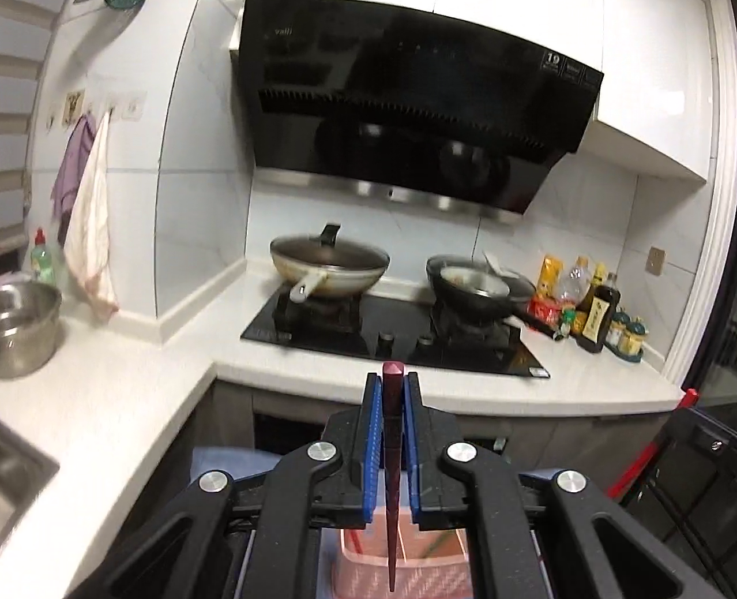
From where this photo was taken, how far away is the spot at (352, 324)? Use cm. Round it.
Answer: 93 cm
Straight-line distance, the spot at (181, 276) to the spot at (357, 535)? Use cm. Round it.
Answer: 68 cm
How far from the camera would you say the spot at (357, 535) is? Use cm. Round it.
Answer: 32 cm
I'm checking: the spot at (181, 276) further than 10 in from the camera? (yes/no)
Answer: yes
